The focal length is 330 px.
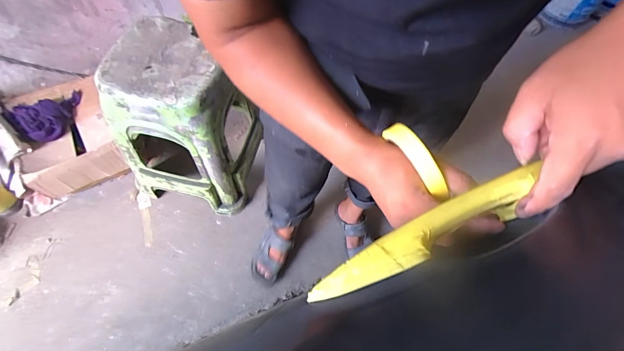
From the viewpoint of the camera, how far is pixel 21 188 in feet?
3.511

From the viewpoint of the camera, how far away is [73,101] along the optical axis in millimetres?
1138

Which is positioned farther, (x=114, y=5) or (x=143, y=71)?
(x=114, y=5)

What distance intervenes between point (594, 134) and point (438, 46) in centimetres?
13.6

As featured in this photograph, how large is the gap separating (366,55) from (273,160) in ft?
1.210

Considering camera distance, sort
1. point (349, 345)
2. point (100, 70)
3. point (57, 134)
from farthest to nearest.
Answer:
1. point (57, 134)
2. point (100, 70)
3. point (349, 345)

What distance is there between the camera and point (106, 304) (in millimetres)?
1003

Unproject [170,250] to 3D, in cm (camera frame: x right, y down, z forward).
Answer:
(-48.0, 25.3, 109.5)

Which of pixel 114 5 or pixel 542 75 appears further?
pixel 114 5

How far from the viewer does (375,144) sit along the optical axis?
1.048 ft

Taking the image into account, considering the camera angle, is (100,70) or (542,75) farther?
(100,70)

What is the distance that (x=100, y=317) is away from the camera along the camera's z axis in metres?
0.986

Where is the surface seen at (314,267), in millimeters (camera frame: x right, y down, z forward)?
(8, 305, 1078)

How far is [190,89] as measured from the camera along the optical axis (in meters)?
0.765

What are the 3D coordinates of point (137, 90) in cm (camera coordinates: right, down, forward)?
(-40.4, -19.7, 75.6)

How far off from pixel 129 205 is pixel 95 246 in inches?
6.66

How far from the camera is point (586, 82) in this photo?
205mm

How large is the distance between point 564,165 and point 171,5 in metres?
1.200

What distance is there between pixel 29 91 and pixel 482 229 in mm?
1462

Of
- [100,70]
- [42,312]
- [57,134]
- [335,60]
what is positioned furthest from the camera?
[57,134]

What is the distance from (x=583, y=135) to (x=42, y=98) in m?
1.437

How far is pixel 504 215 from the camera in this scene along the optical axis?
28.0cm

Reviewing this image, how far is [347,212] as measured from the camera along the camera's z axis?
1079 millimetres
